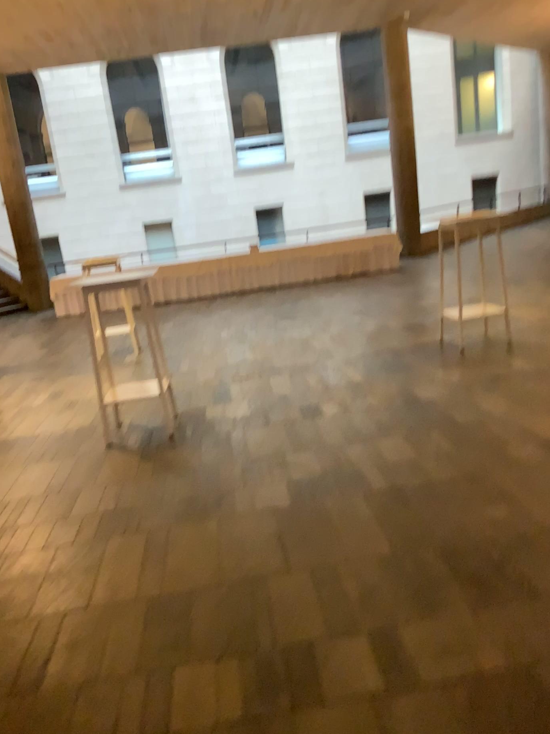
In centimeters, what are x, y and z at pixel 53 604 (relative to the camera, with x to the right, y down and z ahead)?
(-95, 101, 271)

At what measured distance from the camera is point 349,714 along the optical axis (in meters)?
1.94

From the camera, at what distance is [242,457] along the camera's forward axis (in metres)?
4.08

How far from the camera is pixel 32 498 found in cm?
384

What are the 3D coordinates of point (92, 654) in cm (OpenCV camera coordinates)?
(-68, 107, 235)

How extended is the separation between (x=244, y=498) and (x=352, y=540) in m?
0.78

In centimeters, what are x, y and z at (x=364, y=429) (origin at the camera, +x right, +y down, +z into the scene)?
(60, 42, 425)

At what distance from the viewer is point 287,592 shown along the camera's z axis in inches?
102

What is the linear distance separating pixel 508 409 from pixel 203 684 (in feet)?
9.53

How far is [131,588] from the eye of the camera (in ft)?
9.03

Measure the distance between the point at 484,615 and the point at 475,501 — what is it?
0.88 m

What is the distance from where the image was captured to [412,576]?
258 cm

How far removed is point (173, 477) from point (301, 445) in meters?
0.85

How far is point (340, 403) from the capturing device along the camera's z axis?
4.84 metres

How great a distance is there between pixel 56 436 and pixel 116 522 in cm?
181

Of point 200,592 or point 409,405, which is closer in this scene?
point 200,592

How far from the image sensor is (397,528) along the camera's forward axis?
2.96 meters

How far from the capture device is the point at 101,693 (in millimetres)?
2156

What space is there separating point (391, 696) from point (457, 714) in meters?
0.20
